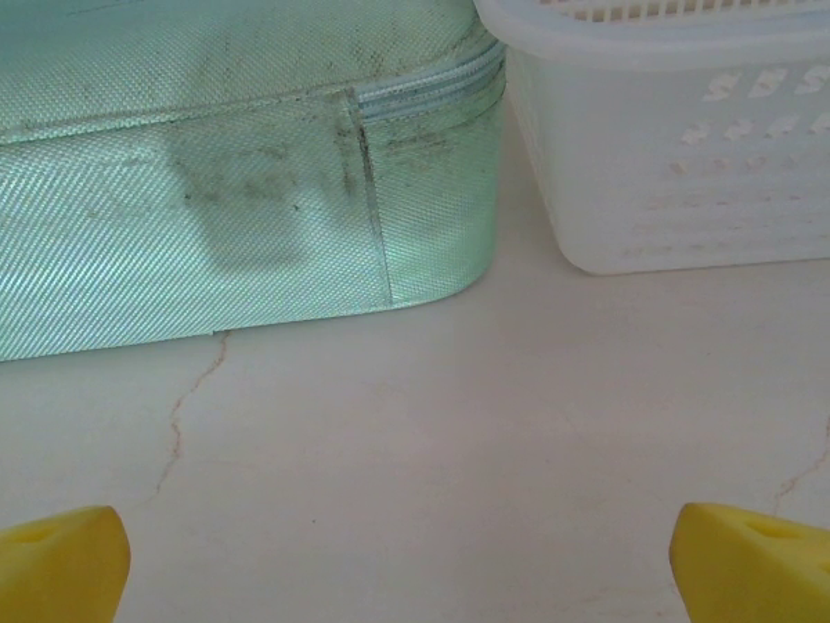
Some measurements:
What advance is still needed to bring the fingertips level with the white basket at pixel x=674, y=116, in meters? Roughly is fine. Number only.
0.07
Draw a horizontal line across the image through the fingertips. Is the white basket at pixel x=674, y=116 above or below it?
above
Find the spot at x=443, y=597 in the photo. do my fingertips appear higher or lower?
higher
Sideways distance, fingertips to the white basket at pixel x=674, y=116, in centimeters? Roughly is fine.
right 7
